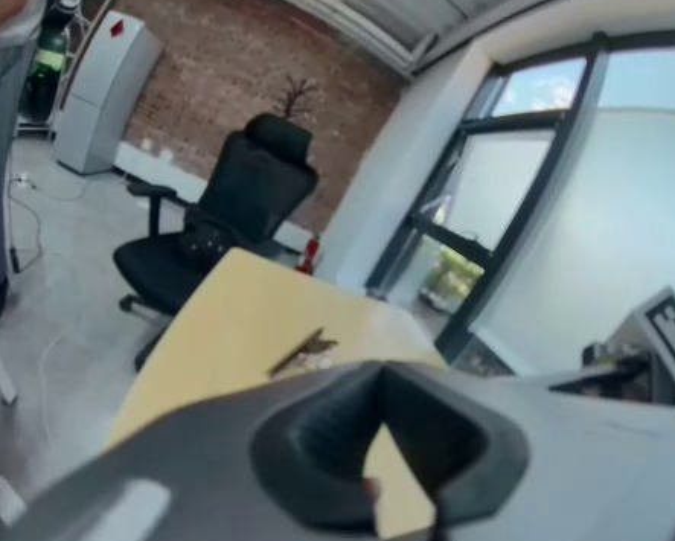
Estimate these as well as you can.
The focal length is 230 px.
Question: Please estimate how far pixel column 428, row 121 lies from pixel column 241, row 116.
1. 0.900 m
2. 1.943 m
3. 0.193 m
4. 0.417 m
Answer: 2

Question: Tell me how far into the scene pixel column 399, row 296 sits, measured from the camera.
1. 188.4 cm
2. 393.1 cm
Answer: 1

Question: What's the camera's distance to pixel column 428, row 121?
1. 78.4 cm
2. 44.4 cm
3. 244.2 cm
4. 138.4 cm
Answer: 4

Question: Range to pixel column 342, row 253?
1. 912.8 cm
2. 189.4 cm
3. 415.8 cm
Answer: 2

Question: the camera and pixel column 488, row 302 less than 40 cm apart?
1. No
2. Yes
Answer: 1

